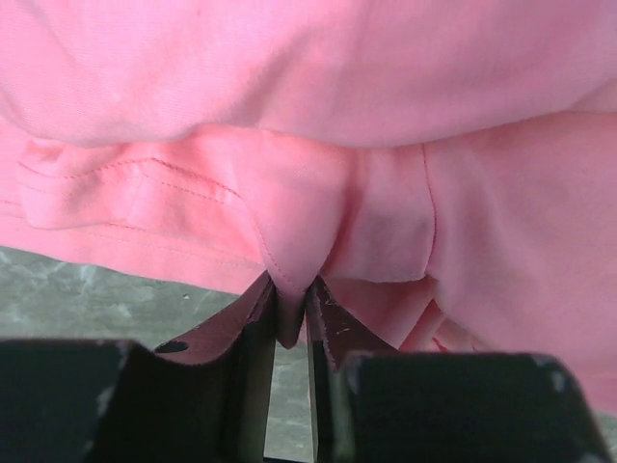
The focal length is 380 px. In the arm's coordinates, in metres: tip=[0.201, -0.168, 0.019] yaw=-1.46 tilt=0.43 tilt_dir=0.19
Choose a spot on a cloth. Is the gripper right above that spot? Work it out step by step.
Cloth: at (318, 116)
Going straight down, the gripper lands at: (292, 278)
Error right in the picture ≈ 0.010 m
Error up in the picture ≈ 0.065 m
Picture right, in the arm's axes = (cos(yaw), sin(yaw)) = (cos(-1.46), sin(-1.46)) = (0.111, -0.994)
Picture up, in the arm's axes = (-sin(yaw), cos(yaw)) = (0.994, 0.111)
Move = error right × picture right + error up × picture up = 0.010 × (0.111, -0.994) + 0.065 × (0.994, 0.111) = (0.066, -0.003) m
Goal = tip + move = (0.201, -0.168) + (0.066, -0.003) = (0.267, -0.171) m
Length of the move = √(0.066² + (-0.003)²) = 0.066 m
Lined up (within 0.02 m)? 0.066 ≥ 0.02, so no
